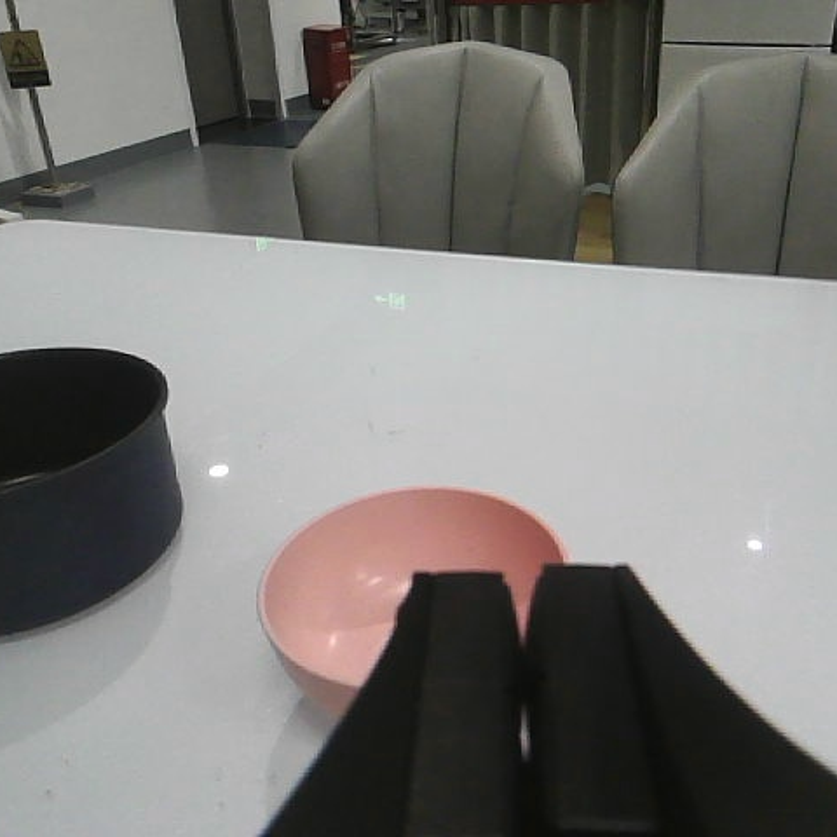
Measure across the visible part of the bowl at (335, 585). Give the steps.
Physical size ≈ 13.0 cm
Edges: (271, 641), (533, 517)
Size in the image = √((533 − 271)² + (641 − 517)²) = 290 px
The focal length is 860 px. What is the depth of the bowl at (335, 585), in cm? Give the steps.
Distance from the camera = focal length × physical size ÷ size in the image = 860 × 13.0 ÷ 290 = 38.6 cm
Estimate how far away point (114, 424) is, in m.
0.550
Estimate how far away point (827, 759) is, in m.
0.355
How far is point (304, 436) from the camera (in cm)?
59.5
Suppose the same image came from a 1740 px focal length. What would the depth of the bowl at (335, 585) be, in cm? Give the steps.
Distance from the camera = focal length × physical size ÷ size in the image = 1740 × 13.0 ÷ 290 = 78.0 cm
